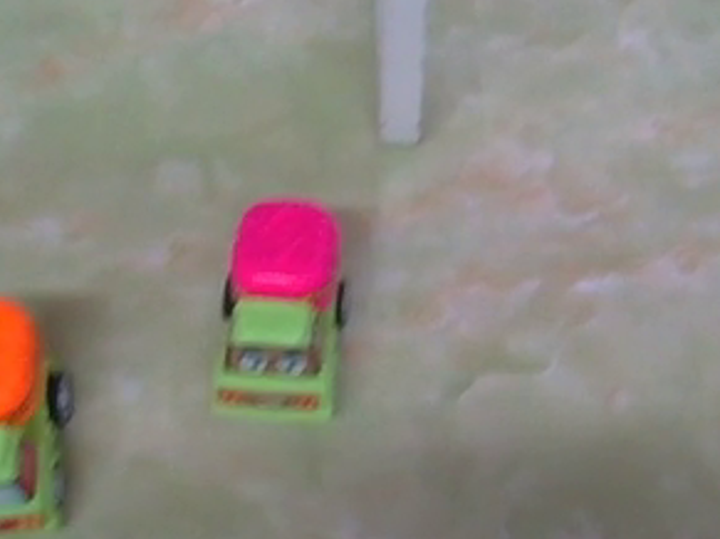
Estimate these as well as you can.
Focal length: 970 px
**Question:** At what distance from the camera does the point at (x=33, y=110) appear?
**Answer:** Around 0.306 meters

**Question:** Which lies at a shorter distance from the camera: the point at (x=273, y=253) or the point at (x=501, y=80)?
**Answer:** The point at (x=273, y=253)

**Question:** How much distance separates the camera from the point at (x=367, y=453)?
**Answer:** Around 0.249 meters

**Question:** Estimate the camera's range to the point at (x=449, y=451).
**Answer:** Around 0.249 meters

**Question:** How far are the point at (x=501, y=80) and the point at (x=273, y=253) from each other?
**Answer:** Around 0.116 meters

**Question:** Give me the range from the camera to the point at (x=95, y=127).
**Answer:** Around 0.303 meters

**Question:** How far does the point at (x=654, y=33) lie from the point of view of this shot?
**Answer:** Around 0.330 meters

